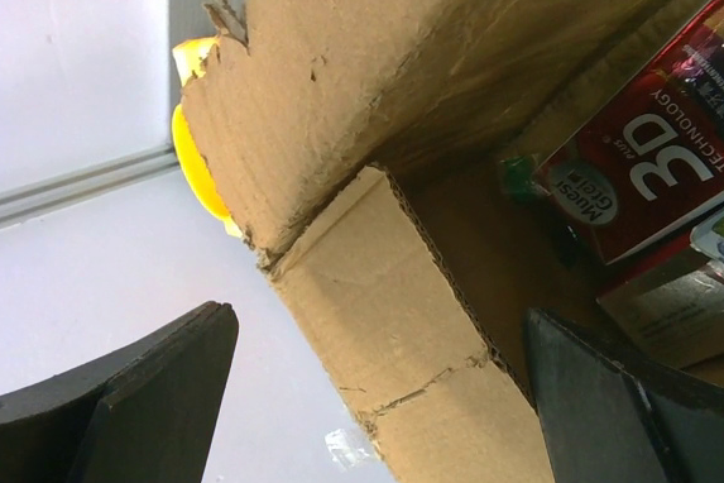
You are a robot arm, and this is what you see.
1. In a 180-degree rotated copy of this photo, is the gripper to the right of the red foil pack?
Yes
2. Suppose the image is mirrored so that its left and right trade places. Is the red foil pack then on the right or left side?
Left
